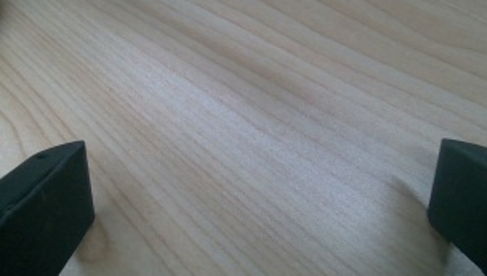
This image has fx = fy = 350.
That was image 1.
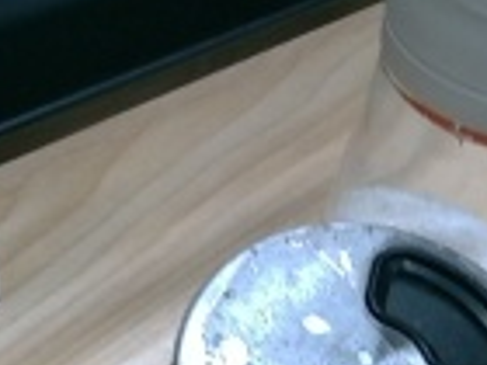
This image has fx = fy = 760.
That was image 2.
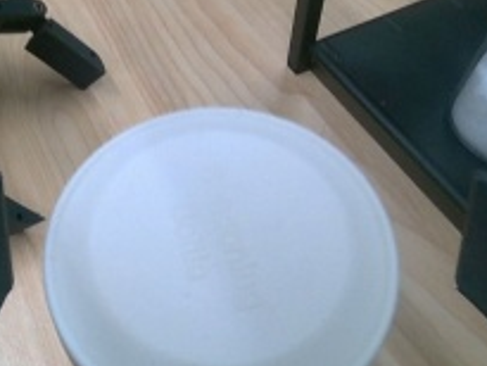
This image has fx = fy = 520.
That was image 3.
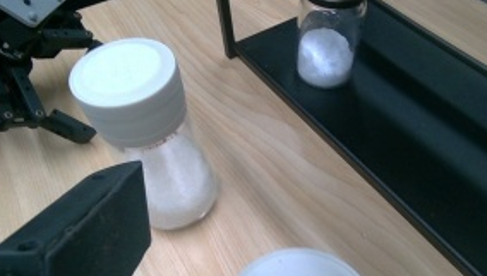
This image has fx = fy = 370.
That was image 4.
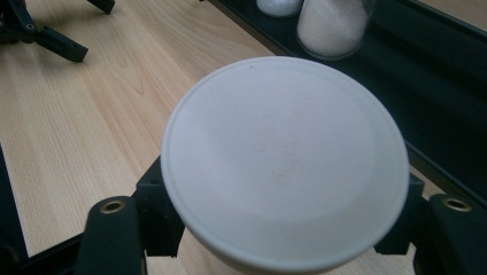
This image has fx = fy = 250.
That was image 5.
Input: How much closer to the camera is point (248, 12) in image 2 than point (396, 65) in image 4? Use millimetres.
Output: 59 mm
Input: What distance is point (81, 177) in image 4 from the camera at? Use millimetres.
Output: 324 mm
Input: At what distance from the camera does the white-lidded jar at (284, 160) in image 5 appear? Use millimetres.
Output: 70 mm
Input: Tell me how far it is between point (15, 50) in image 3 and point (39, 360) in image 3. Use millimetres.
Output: 180 mm
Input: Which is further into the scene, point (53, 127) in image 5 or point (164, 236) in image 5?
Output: point (53, 127) in image 5
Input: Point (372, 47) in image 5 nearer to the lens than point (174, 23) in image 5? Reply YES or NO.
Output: YES
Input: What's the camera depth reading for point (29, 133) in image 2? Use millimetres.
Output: 253 mm
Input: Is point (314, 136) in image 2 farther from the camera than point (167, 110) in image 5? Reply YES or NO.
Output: YES
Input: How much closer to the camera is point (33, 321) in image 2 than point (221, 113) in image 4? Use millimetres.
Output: 150 mm
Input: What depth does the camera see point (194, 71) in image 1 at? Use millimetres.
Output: 94 mm
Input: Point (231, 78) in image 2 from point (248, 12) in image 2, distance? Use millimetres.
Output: 35 mm
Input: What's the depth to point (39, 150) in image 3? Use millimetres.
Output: 247 mm
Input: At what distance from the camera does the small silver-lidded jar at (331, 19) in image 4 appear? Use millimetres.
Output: 296 mm
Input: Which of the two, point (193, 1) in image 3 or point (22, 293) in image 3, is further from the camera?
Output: point (193, 1) in image 3
